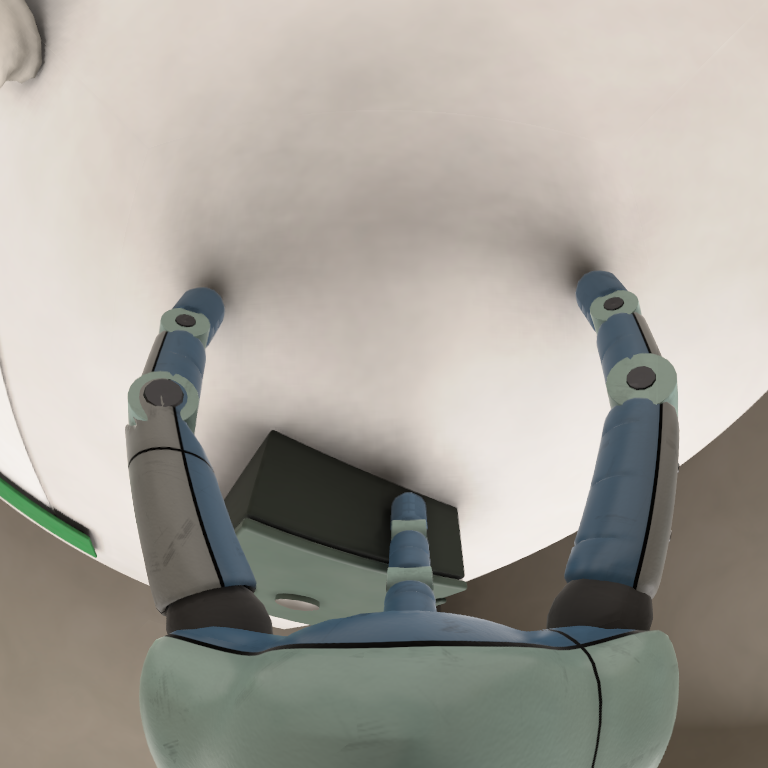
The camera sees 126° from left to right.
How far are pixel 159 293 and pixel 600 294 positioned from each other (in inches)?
6.38

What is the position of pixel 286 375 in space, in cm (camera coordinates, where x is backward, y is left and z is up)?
(-14.7, 4.2, 0.4)

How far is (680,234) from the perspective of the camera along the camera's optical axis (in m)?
0.10

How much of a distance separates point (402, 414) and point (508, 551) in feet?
0.67

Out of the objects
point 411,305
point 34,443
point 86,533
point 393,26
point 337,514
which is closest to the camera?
point 393,26

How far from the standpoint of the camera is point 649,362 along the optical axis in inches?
2.51

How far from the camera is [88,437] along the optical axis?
18.6 centimetres

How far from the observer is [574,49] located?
0.197 feet

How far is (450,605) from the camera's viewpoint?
1907 millimetres

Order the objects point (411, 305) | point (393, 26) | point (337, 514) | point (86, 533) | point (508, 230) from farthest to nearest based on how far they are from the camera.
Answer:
point (86, 533) → point (337, 514) → point (411, 305) → point (508, 230) → point (393, 26)

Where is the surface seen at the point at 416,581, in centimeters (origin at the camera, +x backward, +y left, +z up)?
(-11.6, -1.2, -7.4)

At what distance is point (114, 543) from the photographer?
0.34m

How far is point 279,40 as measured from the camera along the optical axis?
64 millimetres

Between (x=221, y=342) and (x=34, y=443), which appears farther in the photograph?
(x=34, y=443)

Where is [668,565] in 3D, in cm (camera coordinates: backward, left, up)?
(-99.2, -121.3, -77.4)

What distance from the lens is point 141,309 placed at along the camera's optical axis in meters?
0.12

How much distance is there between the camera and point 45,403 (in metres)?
0.17

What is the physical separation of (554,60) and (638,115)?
35 mm

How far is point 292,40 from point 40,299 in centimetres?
17.1

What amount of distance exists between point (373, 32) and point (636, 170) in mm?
97

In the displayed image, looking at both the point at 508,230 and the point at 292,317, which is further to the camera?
the point at 292,317

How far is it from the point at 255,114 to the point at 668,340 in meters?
0.19

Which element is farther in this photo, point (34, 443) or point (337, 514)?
point (34, 443)
